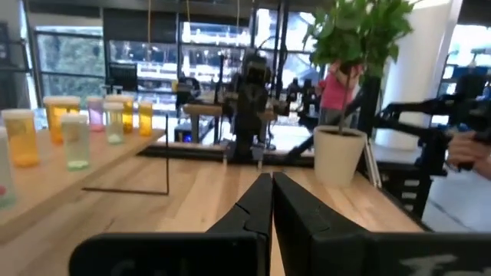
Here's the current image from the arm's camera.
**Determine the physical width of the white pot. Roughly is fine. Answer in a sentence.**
Side to side, the width of the white pot is about 109 mm.

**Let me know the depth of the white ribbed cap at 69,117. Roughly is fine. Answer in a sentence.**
The distance from the camera to the white ribbed cap at 69,117 comes out to 269 mm.

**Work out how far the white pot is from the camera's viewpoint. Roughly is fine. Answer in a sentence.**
From the lens, the white pot is about 593 mm away.

